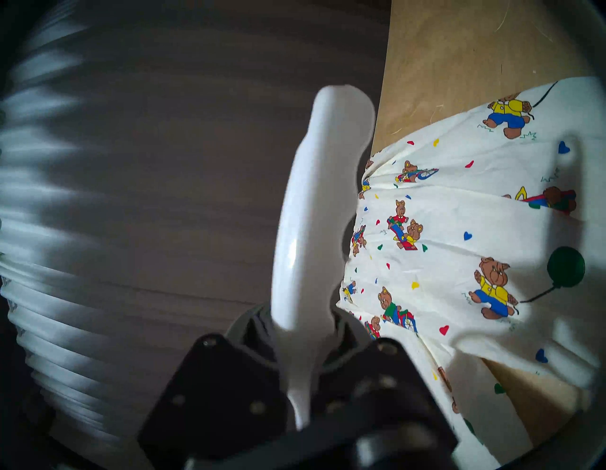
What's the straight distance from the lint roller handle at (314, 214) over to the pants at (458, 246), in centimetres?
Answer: ~18.1 centimetres
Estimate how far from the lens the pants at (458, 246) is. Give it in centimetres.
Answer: The camera is 19.1 centimetres from the pants at (458, 246).
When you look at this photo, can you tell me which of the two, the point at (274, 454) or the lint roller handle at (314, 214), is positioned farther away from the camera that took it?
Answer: The lint roller handle at (314, 214) sits farther back.
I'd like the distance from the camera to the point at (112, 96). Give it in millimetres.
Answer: Estimated at 837 millimetres.
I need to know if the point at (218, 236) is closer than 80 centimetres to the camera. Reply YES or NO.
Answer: NO.
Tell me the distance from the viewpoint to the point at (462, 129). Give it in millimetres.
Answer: 190 millimetres.
